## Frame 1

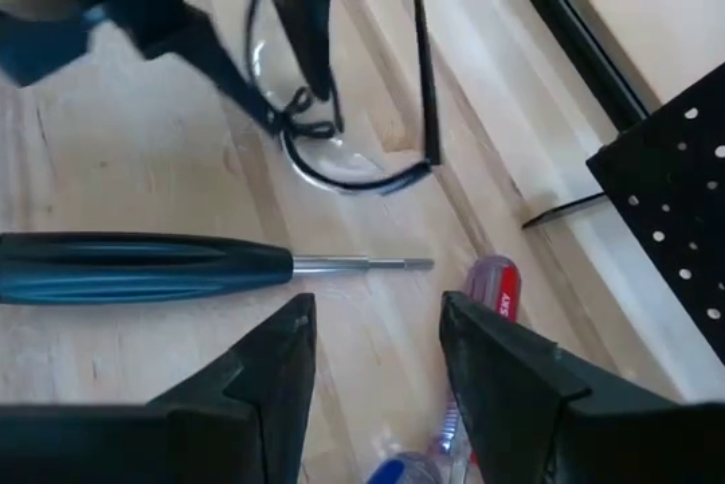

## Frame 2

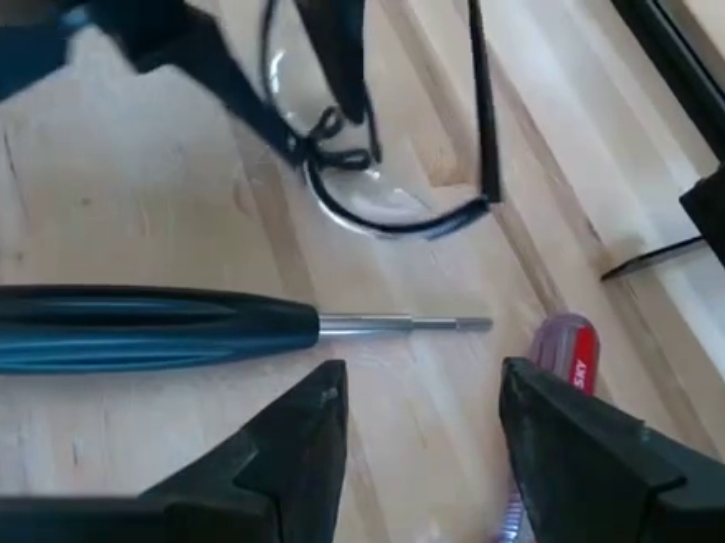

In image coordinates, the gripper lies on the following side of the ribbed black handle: right.
